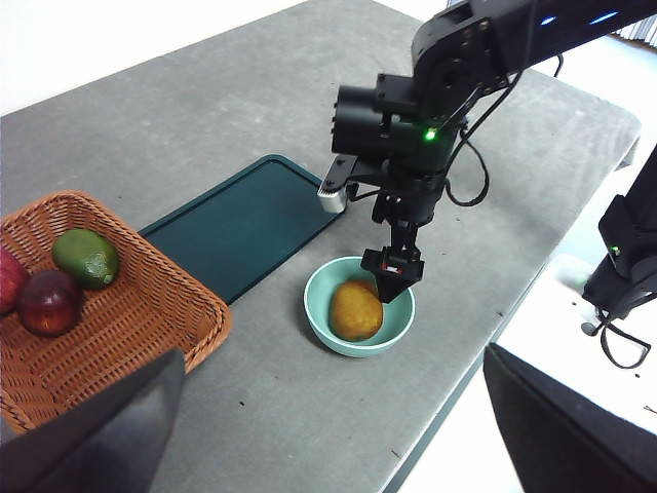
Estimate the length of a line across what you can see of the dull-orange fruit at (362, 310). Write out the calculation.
True span: about 5.8 cm
Edge pixels: (330, 310), (382, 310)
Span in pixels = 382 - 330 = 52 px
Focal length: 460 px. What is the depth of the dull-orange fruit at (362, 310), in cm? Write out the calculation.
Distance = focal length * true span / span in pixels = 460 * 5.8 / 52 = 51.3 cm
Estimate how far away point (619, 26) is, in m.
0.318
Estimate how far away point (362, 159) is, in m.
0.444
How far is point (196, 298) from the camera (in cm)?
47.9
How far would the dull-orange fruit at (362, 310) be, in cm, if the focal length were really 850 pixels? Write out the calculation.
Distance = focal length * true span / span in pixels = 850 * 5.8 / 52 = 94.8 cm
